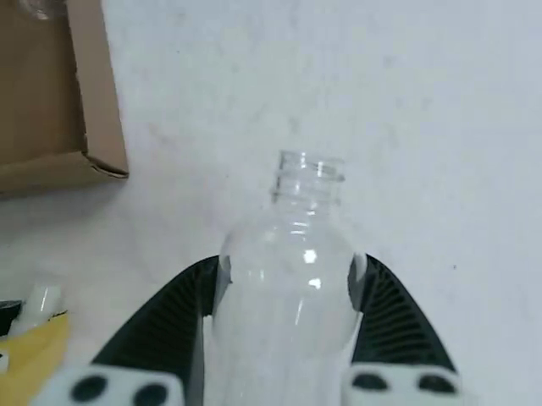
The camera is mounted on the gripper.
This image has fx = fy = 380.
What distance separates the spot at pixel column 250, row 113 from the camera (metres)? About 0.222 metres from the camera.
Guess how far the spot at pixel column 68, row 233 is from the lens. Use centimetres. 21.7 centimetres, roughly.
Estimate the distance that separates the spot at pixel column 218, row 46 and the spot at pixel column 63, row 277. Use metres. 0.159 metres
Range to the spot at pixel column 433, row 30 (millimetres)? It's about 229 millimetres away.
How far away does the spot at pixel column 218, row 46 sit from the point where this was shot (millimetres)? Its depth is about 224 millimetres.
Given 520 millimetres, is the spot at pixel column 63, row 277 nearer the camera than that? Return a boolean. True
